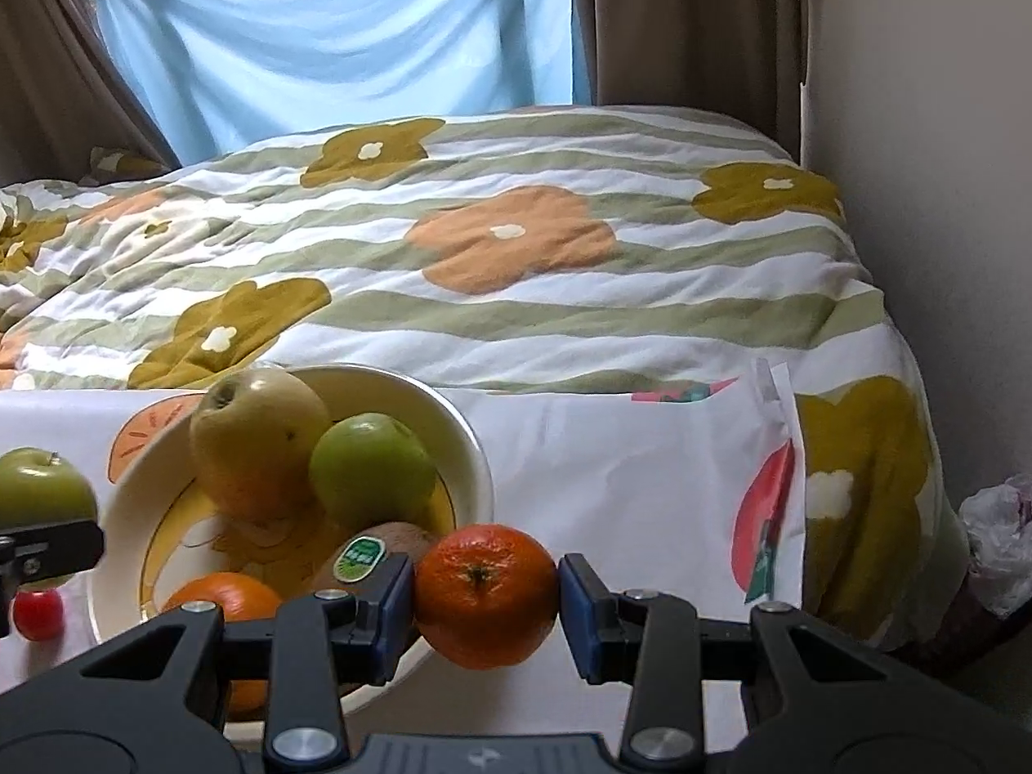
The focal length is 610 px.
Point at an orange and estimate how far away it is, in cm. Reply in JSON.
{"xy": [489, 586], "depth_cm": 12.7}
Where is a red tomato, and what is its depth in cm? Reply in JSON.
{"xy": [39, 612], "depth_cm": 24.6}
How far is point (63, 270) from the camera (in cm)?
101.6
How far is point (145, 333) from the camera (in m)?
0.831
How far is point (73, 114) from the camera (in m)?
1.370
